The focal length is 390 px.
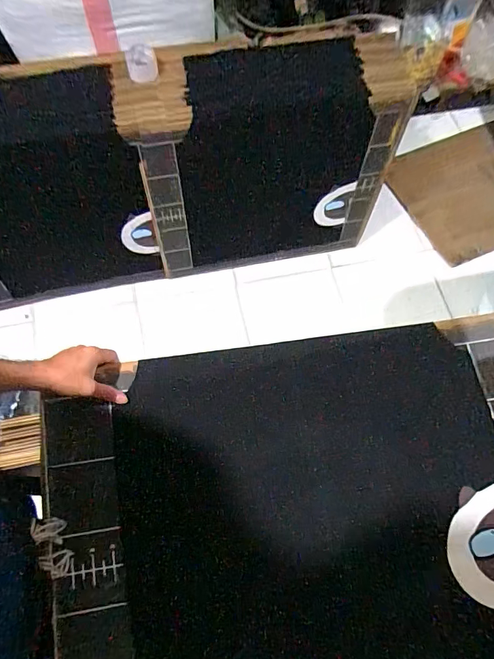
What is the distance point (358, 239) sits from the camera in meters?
1.747

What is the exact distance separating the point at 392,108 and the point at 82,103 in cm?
89.5

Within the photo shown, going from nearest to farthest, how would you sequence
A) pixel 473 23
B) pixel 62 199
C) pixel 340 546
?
1. pixel 340 546
2. pixel 62 199
3. pixel 473 23

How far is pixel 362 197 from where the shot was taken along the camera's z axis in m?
1.581

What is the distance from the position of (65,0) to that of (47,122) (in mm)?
280

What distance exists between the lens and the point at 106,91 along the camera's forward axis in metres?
1.196

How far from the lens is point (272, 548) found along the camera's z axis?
544 millimetres

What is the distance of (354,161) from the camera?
1.445 meters

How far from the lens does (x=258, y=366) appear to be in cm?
63.7

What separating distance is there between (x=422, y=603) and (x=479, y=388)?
34.5 centimetres

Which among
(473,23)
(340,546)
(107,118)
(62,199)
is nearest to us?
(340,546)

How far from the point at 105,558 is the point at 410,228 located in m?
1.784

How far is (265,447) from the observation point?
23.32 inches

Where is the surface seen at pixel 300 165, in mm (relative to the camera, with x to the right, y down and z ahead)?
(173, -520, 1431)

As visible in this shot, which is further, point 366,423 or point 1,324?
point 1,324

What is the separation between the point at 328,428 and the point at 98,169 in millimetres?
1105

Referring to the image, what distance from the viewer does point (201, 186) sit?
1.354m

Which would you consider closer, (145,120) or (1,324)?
(145,120)

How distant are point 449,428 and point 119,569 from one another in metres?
0.542

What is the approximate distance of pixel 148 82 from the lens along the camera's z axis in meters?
1.213

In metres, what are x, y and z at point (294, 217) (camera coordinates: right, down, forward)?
(0.172, -0.397, 1.591)

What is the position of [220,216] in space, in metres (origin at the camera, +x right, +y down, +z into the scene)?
(-0.099, -0.377, 1.478)

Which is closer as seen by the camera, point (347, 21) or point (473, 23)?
point (347, 21)
